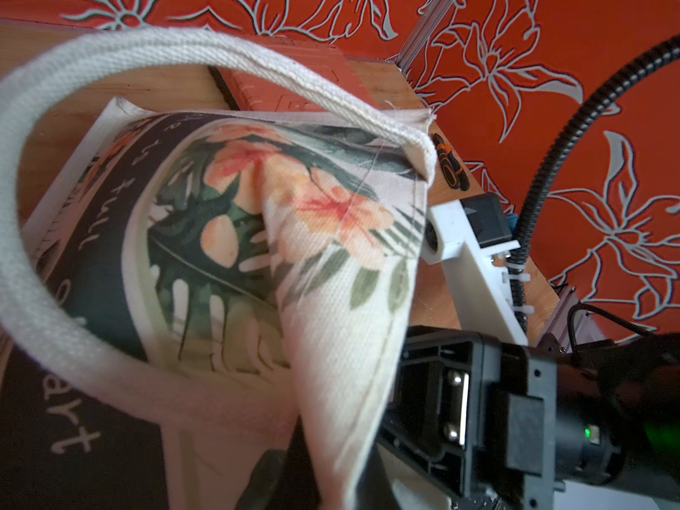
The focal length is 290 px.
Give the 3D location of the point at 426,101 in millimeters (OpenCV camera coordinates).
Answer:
(258, -432, 860)

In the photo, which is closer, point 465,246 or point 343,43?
point 465,246

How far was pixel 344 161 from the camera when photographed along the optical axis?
128mm

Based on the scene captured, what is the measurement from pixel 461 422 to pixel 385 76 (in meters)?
0.796

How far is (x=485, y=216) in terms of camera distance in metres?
0.197

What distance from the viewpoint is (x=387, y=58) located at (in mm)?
819

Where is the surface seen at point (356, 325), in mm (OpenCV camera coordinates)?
(5, 19, 84)

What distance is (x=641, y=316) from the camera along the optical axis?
0.663 metres

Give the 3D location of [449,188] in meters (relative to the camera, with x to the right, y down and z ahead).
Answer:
(0.246, -0.140, 0.653)

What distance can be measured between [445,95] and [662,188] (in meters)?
0.504

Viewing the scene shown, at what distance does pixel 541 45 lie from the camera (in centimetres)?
63.4

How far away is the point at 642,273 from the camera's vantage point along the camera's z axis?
2.095ft

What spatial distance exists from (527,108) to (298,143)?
2.543 feet

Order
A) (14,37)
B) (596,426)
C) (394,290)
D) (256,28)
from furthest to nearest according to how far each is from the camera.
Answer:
1. (256,28)
2. (14,37)
3. (596,426)
4. (394,290)

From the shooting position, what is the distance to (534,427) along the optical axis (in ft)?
0.443

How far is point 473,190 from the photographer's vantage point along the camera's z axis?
0.707 m

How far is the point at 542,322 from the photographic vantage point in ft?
2.013

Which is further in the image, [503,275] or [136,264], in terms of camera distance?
[503,275]

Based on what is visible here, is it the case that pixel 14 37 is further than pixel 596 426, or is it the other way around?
pixel 14 37

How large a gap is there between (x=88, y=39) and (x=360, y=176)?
11.4cm

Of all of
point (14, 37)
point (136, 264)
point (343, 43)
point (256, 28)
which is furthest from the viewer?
point (343, 43)

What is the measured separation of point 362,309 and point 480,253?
141 millimetres

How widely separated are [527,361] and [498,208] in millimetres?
97
